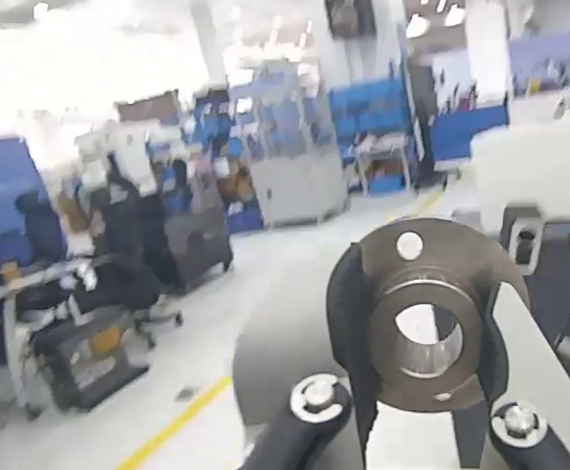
Input: Find a steel flanged hub and give the pixel. If something is missing from the image, reply "can't see it".
Output: [426, 280]
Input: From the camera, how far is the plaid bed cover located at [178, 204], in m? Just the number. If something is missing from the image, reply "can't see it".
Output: can't see it
Input: What's the 3D distance the spot at pixel [76, 229] to the spot at pixel [177, 277], in m? Just the number.
Output: 0.92
